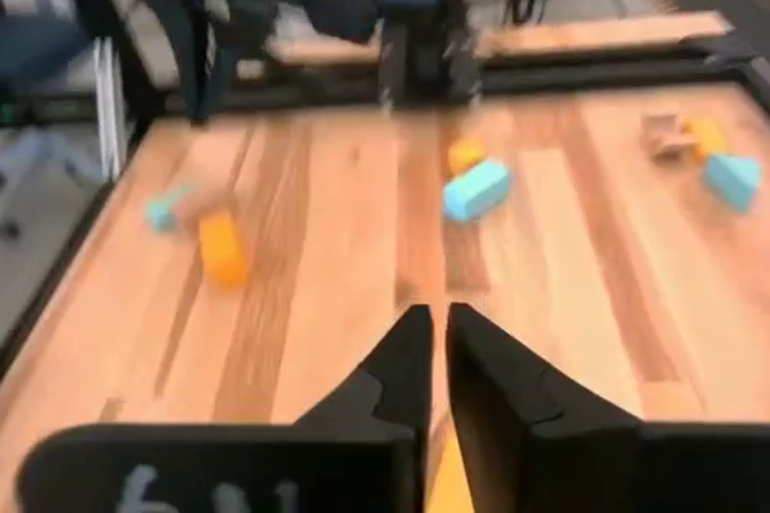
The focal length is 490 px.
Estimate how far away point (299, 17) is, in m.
0.298
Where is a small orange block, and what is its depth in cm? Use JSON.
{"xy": [221, 248], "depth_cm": 43.9}
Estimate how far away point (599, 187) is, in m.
0.491
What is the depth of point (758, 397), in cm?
33.6
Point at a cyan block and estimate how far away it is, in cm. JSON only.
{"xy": [474, 191], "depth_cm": 46.0}
